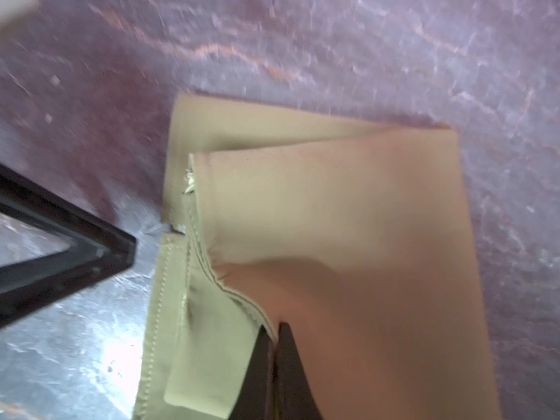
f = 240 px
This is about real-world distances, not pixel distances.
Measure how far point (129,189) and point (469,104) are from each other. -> roughly 0.280 m
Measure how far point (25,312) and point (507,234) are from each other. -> roughly 0.287 m
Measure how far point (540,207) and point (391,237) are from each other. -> roughly 0.133 m
